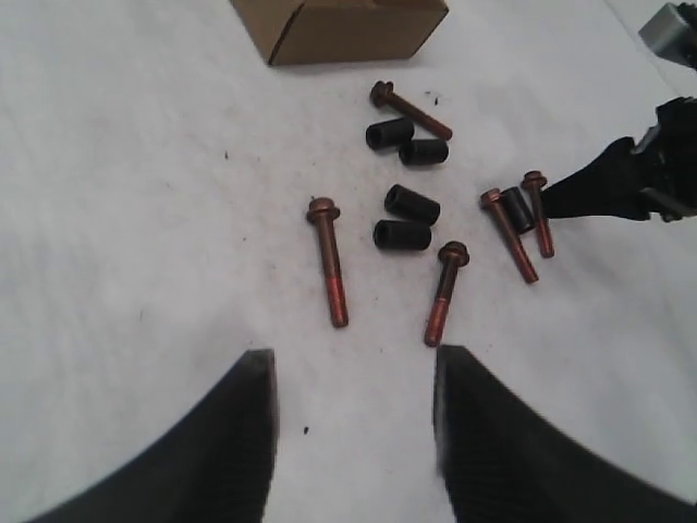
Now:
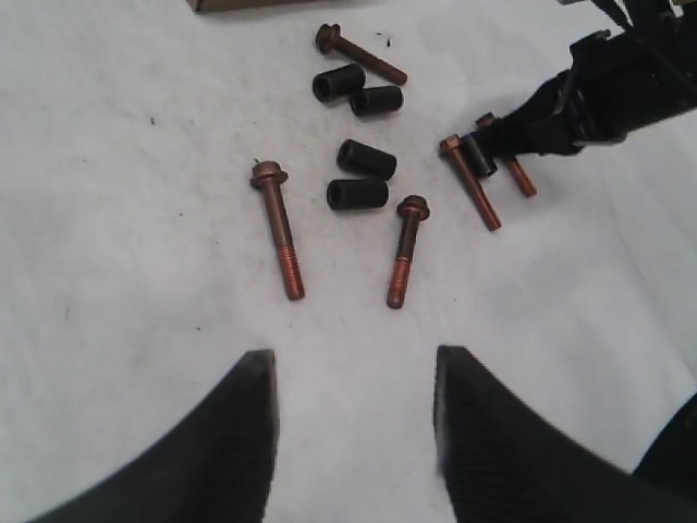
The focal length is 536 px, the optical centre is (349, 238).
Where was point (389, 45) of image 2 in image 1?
[436, 103]
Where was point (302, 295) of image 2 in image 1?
[345, 324]
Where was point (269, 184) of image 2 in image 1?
[323, 218]
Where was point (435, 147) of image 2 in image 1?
[476, 199]
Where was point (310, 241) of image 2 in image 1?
[356, 274]
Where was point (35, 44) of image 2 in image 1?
[132, 82]
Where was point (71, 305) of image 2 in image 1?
[144, 310]
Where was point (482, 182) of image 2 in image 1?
[521, 236]
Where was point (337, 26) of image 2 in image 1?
[390, 84]
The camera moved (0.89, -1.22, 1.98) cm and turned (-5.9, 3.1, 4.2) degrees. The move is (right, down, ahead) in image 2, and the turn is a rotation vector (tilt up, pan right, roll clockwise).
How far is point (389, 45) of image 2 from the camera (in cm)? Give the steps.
Same point in image 1: (436, 103)
Lens distortion: small
Corrected for the turn = (436, 103) rotated by (5.9, -3.1, -4.2) degrees = (396, 39)
Shift in x = 396 − 389 = 7 px, too small to triangulate
Depth ≈ 41.2 cm
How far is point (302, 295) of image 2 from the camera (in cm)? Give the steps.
Same point in image 1: (345, 324)
Lens distortion: small
Corrected for the turn = (345, 324) rotated by (5.9, -3.1, -4.2) degrees = (320, 269)
Shift in y = 269 − 295 = -26 px
Pixels from centre = 269 − 238 = 31 px
Depth = (focal length × move down − pixels from centre × move ahead) ÷ shift = (536 × (-1.22) − 31 × 1.98) ÷ (-26) = (-653.92 − 61.38) ÷ (-26) = -715.3 ÷ (-26) = 27.5 cm
